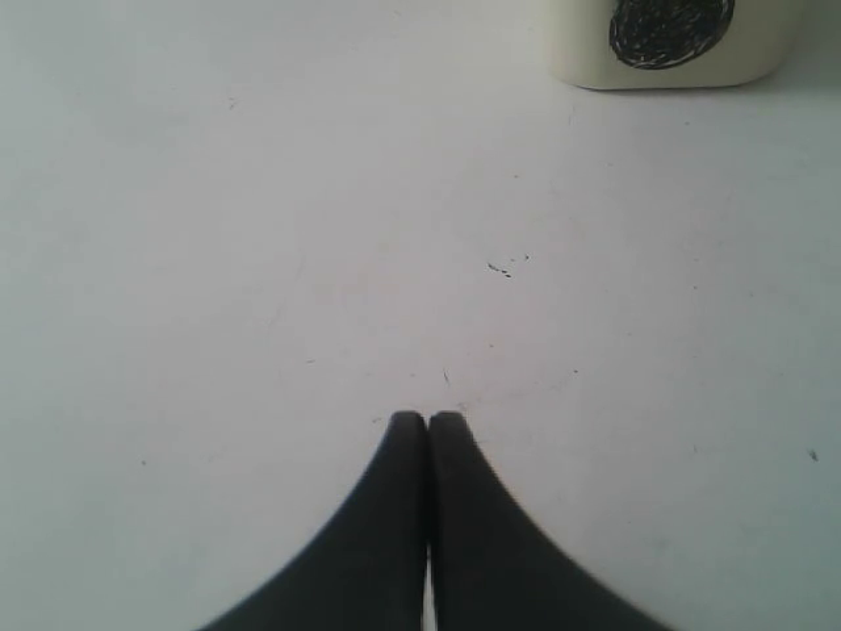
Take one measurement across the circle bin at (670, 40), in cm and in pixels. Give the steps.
Real size ≈ 14.5 cm
Edges: (549, 44), (790, 44)
Apparent size = 790 - 549 = 241 px
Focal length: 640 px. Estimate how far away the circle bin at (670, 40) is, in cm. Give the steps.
Depth = focal length * real size / apparent size = 640 * 14.5 / 241 = 38.5 cm
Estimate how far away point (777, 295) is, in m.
0.297
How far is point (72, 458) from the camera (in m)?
0.269
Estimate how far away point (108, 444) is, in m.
0.272
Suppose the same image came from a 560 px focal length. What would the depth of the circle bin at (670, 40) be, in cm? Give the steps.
Depth = focal length * real size / apparent size = 560 * 14.5 / 241 = 33.7 cm
